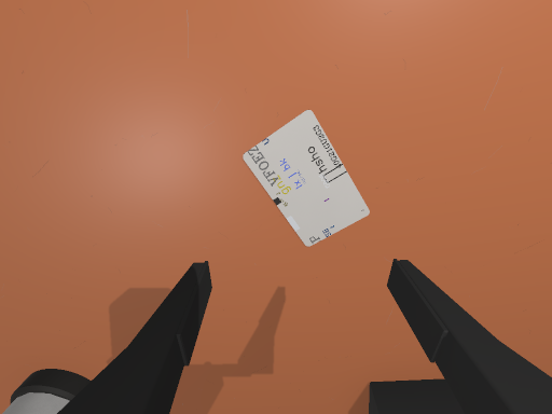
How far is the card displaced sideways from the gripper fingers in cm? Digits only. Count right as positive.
1.3
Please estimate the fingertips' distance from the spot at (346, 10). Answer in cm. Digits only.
14.1
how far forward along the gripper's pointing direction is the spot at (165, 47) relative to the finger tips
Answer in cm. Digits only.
9.6
